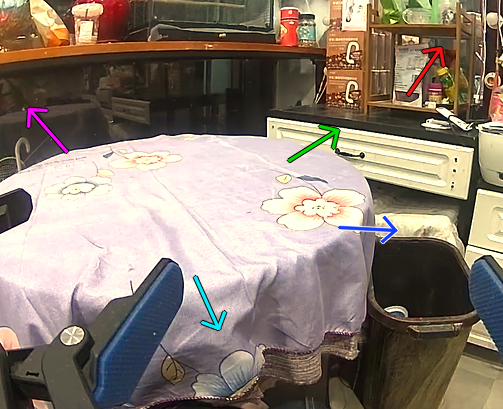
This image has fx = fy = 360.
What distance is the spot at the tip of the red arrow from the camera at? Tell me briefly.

I'd estimate 103 cm.

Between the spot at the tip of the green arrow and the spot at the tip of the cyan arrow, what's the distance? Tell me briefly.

Roughly 92 cm in a straight line.

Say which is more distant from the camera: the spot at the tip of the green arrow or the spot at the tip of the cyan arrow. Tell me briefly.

I think the spot at the tip of the green arrow.

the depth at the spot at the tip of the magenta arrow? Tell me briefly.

Its depth is about 144 cm.

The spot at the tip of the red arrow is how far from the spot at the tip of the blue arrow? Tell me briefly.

66 cm

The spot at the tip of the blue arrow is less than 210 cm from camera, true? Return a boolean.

true

